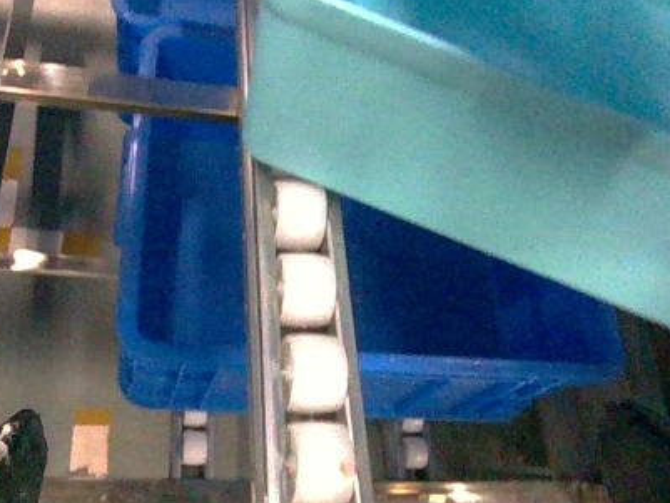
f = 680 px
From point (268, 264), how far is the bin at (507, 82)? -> 0.116 m
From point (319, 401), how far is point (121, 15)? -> 0.468 m
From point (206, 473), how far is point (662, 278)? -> 0.453 m
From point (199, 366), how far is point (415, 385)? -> 0.193 m
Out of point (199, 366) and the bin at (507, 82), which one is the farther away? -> point (199, 366)
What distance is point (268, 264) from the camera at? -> 0.272 m
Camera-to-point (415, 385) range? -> 0.572 m
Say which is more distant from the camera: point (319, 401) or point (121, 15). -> point (121, 15)
